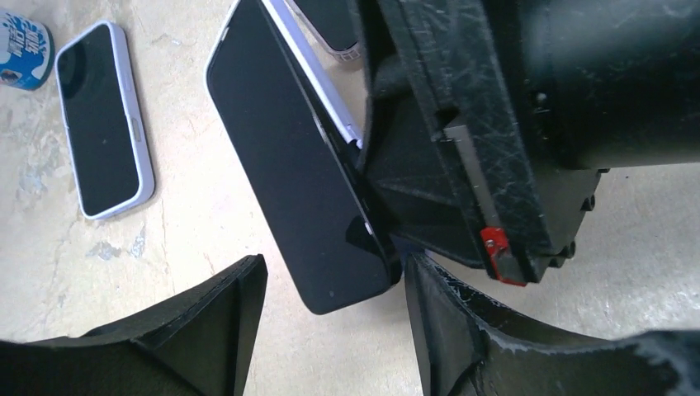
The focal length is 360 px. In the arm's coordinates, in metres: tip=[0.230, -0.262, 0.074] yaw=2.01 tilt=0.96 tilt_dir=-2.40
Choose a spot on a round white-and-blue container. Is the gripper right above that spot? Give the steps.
Round white-and-blue container: pixel (25, 35)
Going straight down, the gripper lands at: (340, 260)
Gap right in the image ≈ -0.308 m
Gap up in the image ≈ 0.175 m
Image right, in the arm's axes = (cos(yaw), sin(yaw)) = (cos(2.01), sin(2.01)) = (-0.425, 0.905)
Image up, in the arm's axes = (-sin(yaw), cos(yaw)) = (-0.905, -0.425)
Move = gap right · image right + gap up · image up = -0.308 · (-0.425, 0.905) + 0.175 · (-0.905, -0.425) = (-0.027, -0.353) m
New position = tip + move = (0.230, -0.262) + (-0.027, -0.353) = (0.203, -0.615) m
Distance to move = √((-0.027)² + (-0.353)²) = 0.354 m
Lined up (within 0.02 m)? 0.354 ≥ 0.02, so no
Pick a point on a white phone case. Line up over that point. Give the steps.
White phone case: pixel (130, 101)
Going straight down, the gripper lands at: (340, 260)
Gap right in the image ≈ -0.196 m
Gap up in the image ≈ 0.110 m
Image right, in the arm's axes = (cos(yaw), sin(yaw)) = (cos(2.01), sin(2.01)) = (-0.425, 0.905)
Image up, in the arm's axes = (-sin(yaw), cos(yaw)) = (-0.905, -0.425)
Move = gap right · image right + gap up · image up = -0.196 · (-0.425, 0.905) + 0.110 · (-0.905, -0.425) = (-0.016, -0.224) m
New position = tip + move = (0.230, -0.262) + (-0.016, -0.224) = (0.214, -0.486) m
Distance to move = √((-0.016)² + (-0.224)²) = 0.225 m
Lined up already (within 0.02 m)? 0.225 ≥ 0.02, so no
